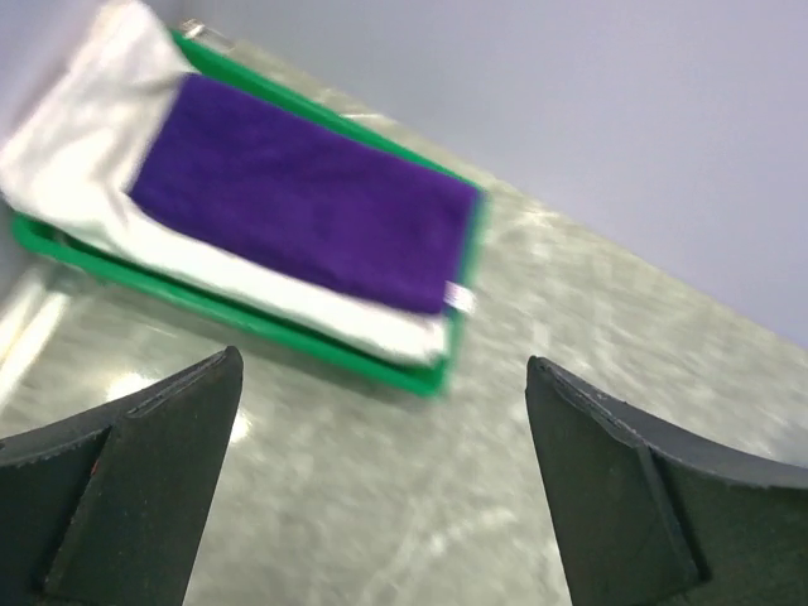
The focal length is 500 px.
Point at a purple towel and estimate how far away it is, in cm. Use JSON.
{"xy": [240, 176], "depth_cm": 44.1}
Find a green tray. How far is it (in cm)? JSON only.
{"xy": [38, 236], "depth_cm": 36.8}
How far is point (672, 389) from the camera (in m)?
0.66
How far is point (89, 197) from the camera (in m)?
0.38
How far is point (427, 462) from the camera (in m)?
0.50
